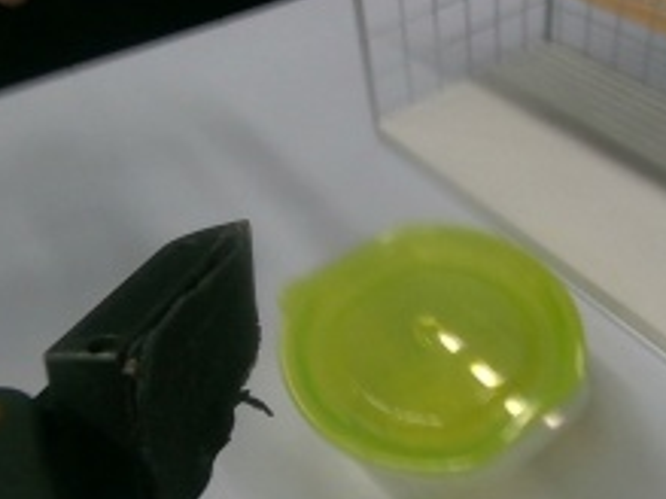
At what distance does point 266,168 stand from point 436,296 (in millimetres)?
203

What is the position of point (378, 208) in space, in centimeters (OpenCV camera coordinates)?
(2.7, -2.3, 37.6)

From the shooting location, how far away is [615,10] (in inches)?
19.96

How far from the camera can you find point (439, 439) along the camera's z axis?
20.3cm

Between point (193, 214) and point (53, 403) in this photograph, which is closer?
point (53, 403)

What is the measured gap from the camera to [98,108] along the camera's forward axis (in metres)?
0.506

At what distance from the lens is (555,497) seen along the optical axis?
241mm

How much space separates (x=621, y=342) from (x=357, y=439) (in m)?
0.146

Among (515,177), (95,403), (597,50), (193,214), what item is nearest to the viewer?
(95,403)

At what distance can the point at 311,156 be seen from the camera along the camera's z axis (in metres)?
0.423

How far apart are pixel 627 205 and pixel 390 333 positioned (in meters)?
0.165

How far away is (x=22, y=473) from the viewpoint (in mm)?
61

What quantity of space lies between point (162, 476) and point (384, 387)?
156mm

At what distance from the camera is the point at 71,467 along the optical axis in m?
0.073

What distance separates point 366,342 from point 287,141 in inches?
9.05

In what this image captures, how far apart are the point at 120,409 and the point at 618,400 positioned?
24.5cm

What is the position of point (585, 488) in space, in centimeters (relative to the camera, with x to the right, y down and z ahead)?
(9.6, 9.1, 24.0)

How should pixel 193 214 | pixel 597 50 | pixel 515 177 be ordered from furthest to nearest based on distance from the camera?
pixel 597 50
pixel 193 214
pixel 515 177

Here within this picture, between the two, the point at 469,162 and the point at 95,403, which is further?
the point at 469,162

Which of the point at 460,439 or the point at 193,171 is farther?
the point at 193,171

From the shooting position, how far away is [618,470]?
243 mm

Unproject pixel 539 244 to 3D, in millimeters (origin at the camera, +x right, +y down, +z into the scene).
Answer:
(103, -2, 317)

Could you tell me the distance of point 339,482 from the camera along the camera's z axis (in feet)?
0.861
